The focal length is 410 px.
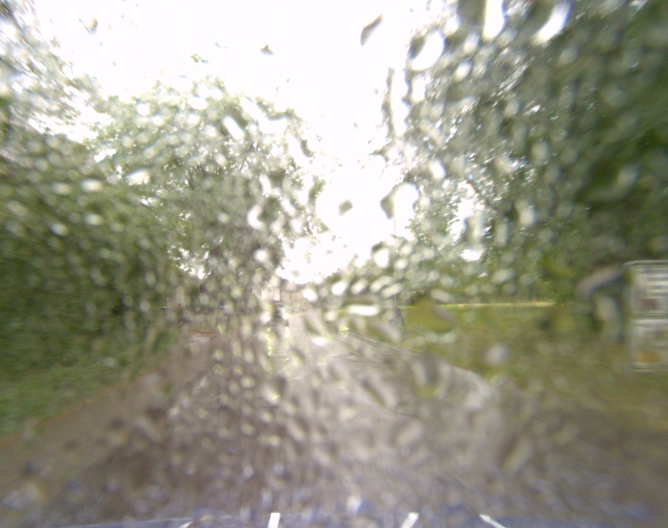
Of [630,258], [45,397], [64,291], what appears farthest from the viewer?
[630,258]

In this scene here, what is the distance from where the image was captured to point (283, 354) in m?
14.0

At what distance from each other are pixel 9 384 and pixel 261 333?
18.5 m

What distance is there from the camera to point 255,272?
123 ft

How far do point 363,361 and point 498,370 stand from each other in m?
3.48

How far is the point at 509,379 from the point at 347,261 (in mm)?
31380

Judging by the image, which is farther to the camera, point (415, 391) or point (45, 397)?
point (415, 391)

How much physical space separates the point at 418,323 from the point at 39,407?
19122 millimetres

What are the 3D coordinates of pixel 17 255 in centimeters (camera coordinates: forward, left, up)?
(485, 415, 13)

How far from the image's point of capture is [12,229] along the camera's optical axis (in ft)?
15.1

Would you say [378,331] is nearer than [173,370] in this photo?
No

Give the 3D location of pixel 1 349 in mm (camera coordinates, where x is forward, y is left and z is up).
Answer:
(4886, 4540, -1150)

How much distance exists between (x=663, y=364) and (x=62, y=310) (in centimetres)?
949

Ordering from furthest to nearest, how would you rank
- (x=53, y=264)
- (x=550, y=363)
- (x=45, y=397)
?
(x=550, y=363), (x=53, y=264), (x=45, y=397)

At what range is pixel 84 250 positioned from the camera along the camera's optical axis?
22.9ft

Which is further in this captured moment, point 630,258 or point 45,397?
point 630,258

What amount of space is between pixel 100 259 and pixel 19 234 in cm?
290

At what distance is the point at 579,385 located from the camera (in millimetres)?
8209

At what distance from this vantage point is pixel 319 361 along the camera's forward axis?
11731 mm

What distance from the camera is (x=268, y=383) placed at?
8.43m

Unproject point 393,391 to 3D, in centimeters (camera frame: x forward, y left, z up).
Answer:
(803, -109, -251)

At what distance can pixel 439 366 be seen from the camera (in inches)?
456

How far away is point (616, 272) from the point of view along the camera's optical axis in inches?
354
